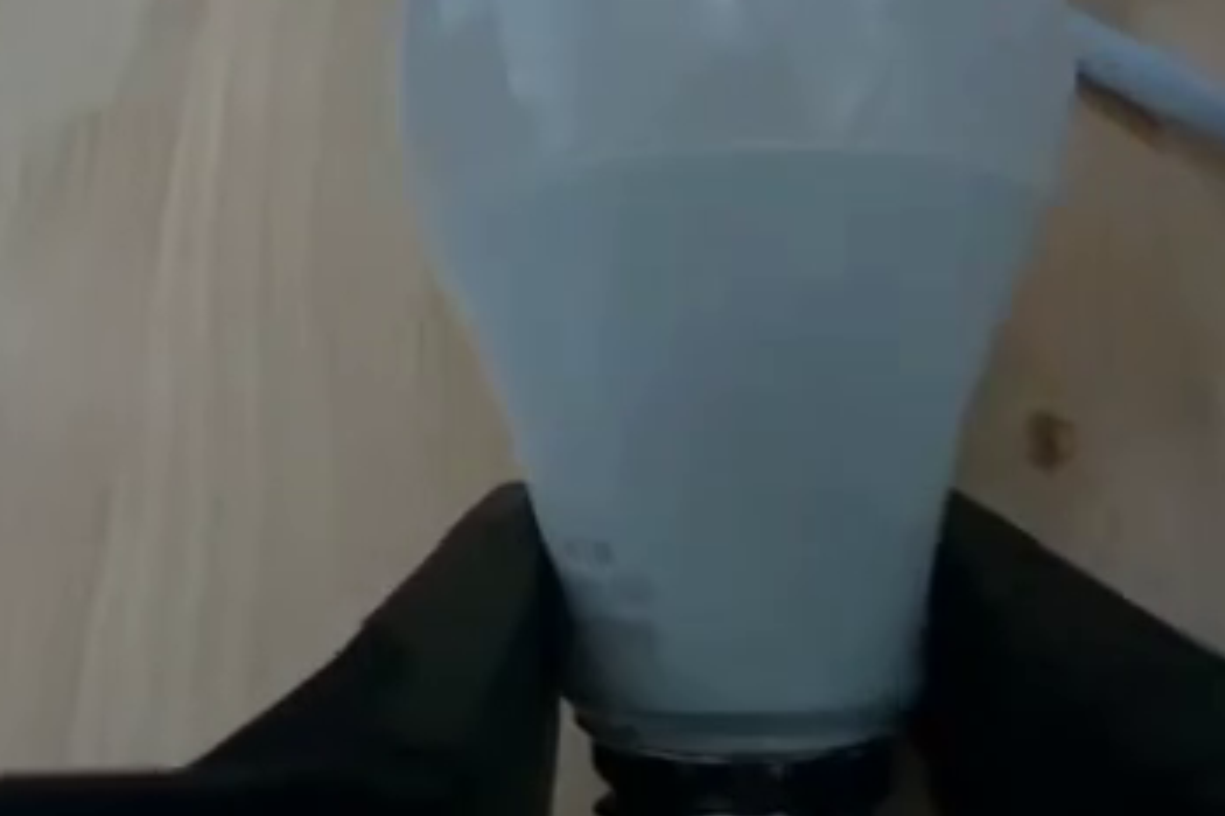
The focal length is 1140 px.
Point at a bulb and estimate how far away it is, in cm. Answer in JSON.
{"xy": [740, 50], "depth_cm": 7.8}
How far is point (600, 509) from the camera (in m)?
0.086
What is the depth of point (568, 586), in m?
0.089
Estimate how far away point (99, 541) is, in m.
0.143
